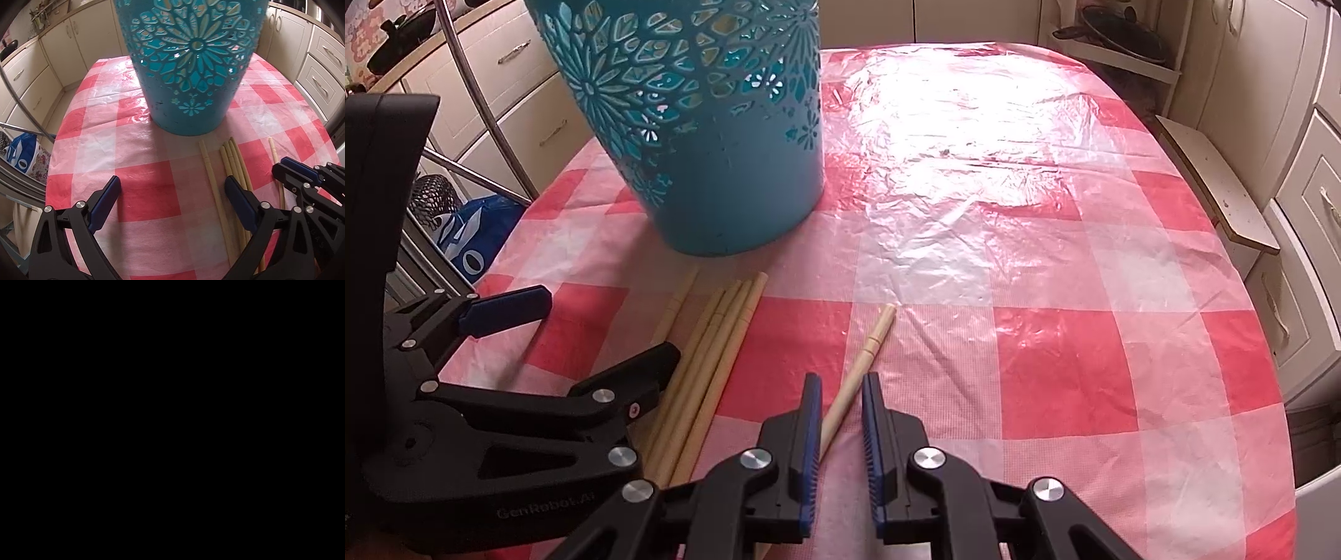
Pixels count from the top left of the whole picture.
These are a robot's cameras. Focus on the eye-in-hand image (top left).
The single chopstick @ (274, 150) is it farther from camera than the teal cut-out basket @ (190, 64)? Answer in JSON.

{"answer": true}

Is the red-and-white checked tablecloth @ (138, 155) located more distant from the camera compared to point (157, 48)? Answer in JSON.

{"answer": true}

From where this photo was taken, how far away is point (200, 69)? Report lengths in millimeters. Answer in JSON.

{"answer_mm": 73}

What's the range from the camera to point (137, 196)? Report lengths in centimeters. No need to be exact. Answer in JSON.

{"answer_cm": 11}

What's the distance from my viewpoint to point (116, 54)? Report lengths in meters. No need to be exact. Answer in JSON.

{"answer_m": 0.88}

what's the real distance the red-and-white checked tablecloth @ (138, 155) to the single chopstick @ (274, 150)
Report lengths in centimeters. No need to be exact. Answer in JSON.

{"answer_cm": 16}

